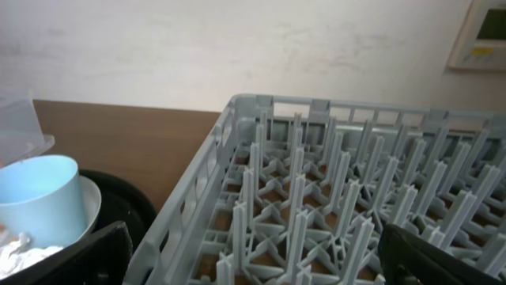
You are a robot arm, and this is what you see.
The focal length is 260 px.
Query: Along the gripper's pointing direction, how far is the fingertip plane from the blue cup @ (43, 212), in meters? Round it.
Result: 0.09m
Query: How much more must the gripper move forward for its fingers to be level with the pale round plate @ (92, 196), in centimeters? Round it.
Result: 18cm
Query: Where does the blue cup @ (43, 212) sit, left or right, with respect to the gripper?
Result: left
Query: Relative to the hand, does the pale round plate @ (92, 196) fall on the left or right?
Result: left
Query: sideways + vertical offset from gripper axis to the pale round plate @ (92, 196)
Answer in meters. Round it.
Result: left 0.20m; down 0.12m
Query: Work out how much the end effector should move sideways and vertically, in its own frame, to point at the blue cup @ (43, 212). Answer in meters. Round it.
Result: left 0.17m; down 0.07m
